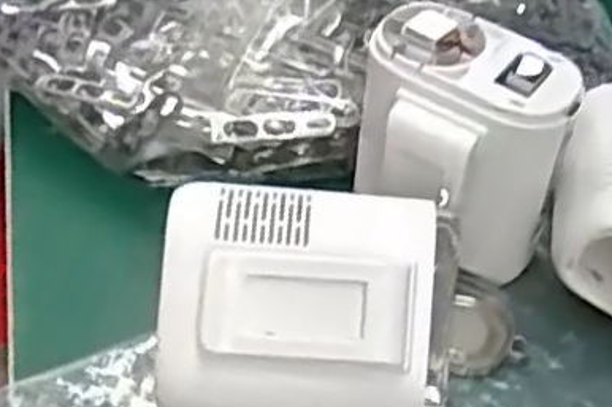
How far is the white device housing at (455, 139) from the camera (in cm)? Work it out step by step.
Endpoints: (533, 41), (462, 269)
Actual span ≈ 7.7 cm
Span in pixels = sqrt((533 - 462)^2 + (269 - 41)^2) = 239 px
Focal length ≈ 990 px
Depth = focal length * actual span / span in pixels = 990 * 7.7 / 239 = 31.9 cm
